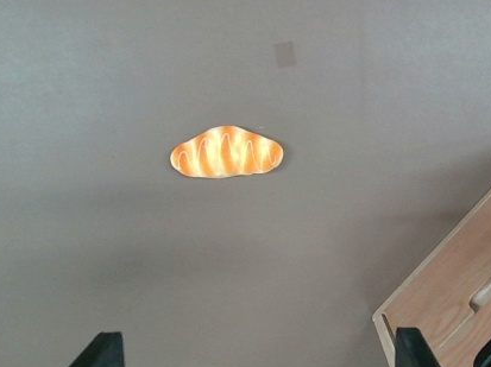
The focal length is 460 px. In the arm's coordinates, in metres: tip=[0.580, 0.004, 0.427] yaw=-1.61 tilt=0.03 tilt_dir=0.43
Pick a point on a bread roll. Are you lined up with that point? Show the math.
Bread roll: at (226, 153)
Spot straight below the gripper: (283, 163)
Offset right in the picture ≈ -0.066 m
Offset up in the picture ≈ 0.015 m
Picture right, in the arm's axes = (cos(yaw), sin(yaw)) = (cos(-1.61), sin(-1.61)) = (-0.039, -0.999)
Picture up, in the arm's axes = (-sin(yaw), cos(yaw)) = (0.999, -0.039)
Move = offset right × picture right + offset up × picture up = -0.066 × (-0.039, -0.999) + 0.015 × (0.999, -0.039) = (0.018, 0.065) m
Goal = tip + move = (0.580, 0.004) + (0.018, 0.065) = (0.598, 0.069) m
Length of the move = √(0.018² + 0.065²) = 0.067 m
Lined up (within 0.02 m)? 0.067 ≥ 0.02, so no
